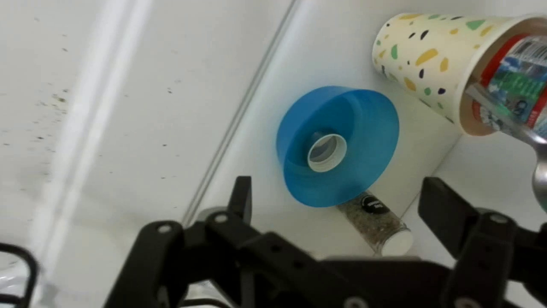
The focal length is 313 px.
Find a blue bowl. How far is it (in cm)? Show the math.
Pixel: (367, 132)
Opposite edges: (275, 140), (393, 154)
Size in the image = sqrt((393 - 275)**2 + (154 - 140)**2) = 119 px
Physical size ~ 11.6 cm
Distance = focal length * physical size / size in the image = 313 * 11.6 / 119 = 30.5 cm
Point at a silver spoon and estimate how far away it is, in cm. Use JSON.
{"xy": [509, 121], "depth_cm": 18.0}
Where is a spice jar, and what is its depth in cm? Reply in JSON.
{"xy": [371, 221], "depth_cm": 31.5}
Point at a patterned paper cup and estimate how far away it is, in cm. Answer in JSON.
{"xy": [427, 60], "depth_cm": 22.8}
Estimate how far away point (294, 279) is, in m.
0.08
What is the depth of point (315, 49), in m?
0.27
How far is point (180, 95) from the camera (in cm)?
24.9
